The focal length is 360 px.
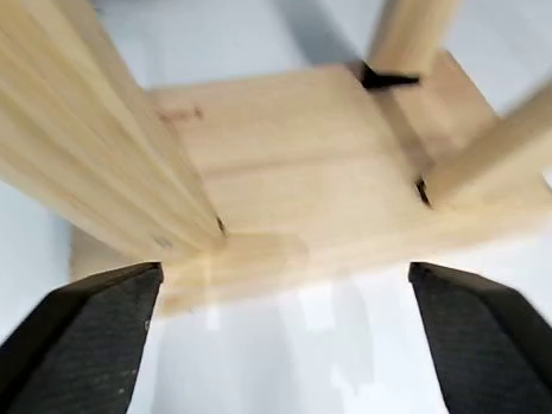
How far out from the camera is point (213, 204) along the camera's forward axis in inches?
6.90

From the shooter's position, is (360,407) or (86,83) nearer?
(86,83)

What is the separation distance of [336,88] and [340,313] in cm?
13.3

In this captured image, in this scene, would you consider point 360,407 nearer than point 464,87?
Yes

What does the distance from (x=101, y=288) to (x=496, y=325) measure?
0.077m

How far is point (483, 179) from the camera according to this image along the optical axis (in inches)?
5.77

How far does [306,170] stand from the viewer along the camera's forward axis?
0.187 meters

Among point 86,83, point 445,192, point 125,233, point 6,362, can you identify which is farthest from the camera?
point 445,192

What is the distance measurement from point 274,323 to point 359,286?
4.4 cm

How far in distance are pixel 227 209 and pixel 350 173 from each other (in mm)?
65

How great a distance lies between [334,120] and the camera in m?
0.206

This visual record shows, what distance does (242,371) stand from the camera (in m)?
0.148

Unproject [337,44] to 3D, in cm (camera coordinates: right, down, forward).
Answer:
(4.6, -11.9, 28.2)

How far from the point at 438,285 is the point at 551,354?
0.031 metres

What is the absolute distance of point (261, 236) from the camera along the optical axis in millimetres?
167

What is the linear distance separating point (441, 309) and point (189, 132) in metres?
0.163

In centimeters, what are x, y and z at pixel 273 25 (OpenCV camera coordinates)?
(-0.1, -13.8, 29.7)

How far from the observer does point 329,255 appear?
0.162m

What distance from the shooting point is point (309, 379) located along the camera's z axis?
14.5cm

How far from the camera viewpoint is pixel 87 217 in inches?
4.32

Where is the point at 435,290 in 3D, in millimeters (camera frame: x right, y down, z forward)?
(39, 20, 85)

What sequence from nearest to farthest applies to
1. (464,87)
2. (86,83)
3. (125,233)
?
1. (86,83)
2. (125,233)
3. (464,87)

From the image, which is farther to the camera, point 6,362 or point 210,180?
point 210,180
